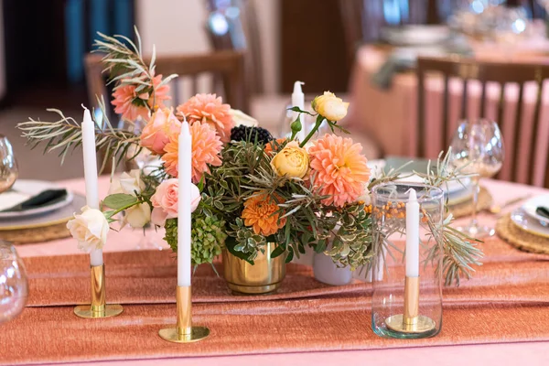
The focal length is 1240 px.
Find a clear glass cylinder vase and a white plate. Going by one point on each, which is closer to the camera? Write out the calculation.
Clear glass cylinder vase: pixel (406, 261), depth ≈ 183.7 cm
White plate: pixel (416, 35), depth ≈ 439.7 cm
Depths: 183.7 < 439.7
Answer: clear glass cylinder vase
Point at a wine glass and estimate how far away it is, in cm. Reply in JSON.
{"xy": [478, 161], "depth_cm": 235.0}
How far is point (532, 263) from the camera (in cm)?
212.9
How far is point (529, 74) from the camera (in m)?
2.90
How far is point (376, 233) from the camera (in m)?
1.89
